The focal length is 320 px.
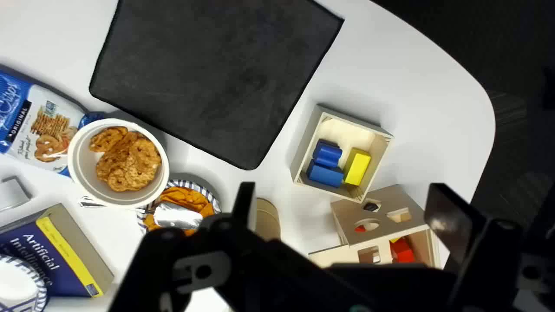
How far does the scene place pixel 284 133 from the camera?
58.1cm

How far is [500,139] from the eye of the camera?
146.3 cm

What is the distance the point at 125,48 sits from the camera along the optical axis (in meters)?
0.512

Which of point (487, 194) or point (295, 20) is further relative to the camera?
point (487, 194)

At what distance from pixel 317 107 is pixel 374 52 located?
0.133 m

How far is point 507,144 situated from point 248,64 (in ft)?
4.788

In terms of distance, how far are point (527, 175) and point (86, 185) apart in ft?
6.012

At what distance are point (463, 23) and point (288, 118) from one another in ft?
3.600

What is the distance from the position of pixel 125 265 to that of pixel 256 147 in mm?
378

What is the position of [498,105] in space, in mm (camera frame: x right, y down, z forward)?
(964, -228, 1401)

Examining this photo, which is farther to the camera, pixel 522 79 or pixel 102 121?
pixel 522 79

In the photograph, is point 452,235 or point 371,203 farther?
point 371,203

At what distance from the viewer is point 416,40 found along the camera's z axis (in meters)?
0.537

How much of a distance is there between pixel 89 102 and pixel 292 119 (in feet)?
1.144

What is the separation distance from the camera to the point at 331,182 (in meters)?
0.590

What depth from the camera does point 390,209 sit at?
1.904ft

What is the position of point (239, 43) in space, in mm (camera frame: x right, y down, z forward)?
(-64, -186, 519)

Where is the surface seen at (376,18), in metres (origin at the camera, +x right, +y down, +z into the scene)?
(0.159, -0.227, 0.521)

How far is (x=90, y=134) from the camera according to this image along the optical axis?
0.507 metres

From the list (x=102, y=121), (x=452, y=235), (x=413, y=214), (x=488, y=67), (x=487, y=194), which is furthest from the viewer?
(x=487, y=194)

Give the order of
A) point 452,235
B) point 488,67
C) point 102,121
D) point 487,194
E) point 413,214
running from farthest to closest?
point 487,194, point 488,67, point 413,214, point 102,121, point 452,235

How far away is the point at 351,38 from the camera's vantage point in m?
0.530

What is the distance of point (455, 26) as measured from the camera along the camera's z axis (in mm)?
1264
